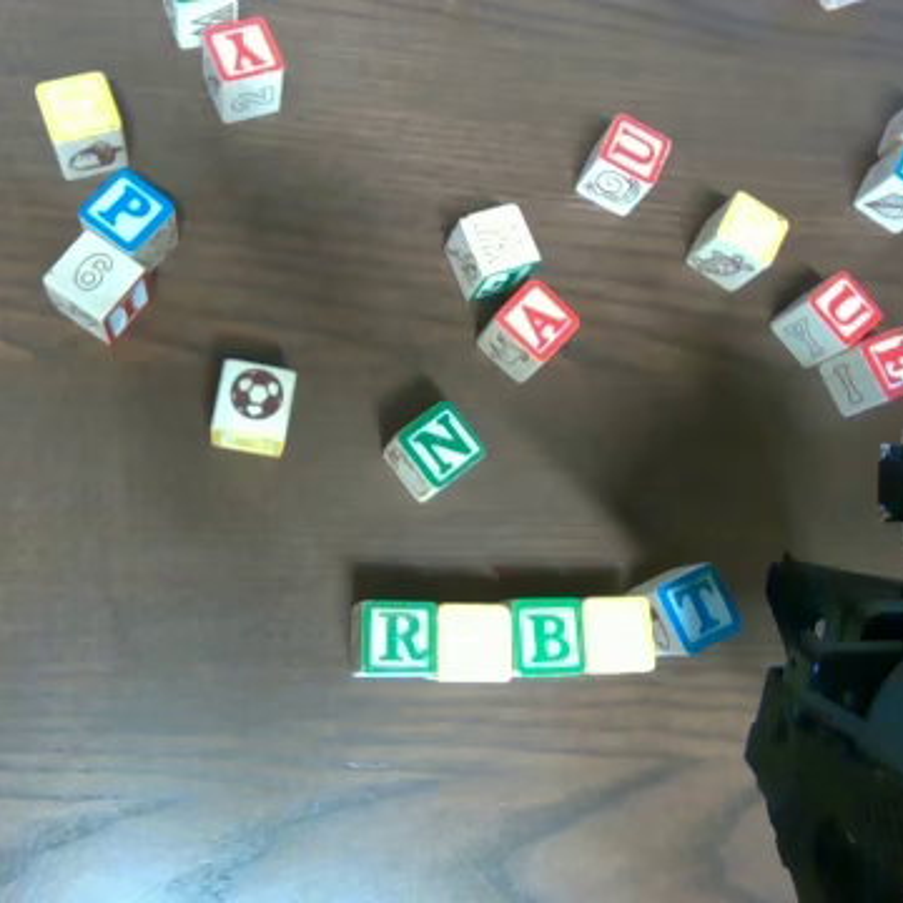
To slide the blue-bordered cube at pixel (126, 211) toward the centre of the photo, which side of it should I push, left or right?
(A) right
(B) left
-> (B) left
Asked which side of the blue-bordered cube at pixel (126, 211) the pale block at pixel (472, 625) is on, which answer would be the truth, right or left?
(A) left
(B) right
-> (B) right
